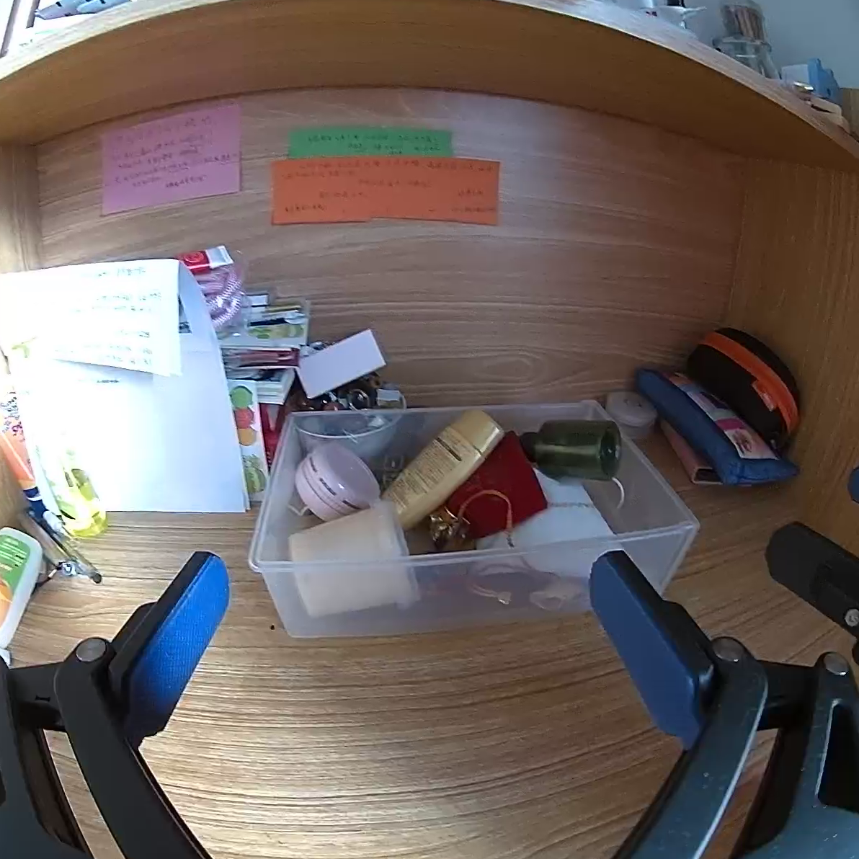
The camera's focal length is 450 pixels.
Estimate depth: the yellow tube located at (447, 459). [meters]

0.312

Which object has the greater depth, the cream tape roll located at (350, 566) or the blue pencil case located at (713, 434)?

blue pencil case

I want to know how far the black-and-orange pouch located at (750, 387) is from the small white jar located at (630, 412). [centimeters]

14.1

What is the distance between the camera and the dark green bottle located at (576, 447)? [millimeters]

280

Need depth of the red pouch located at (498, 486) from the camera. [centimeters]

30.0

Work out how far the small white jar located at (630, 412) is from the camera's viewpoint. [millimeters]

448

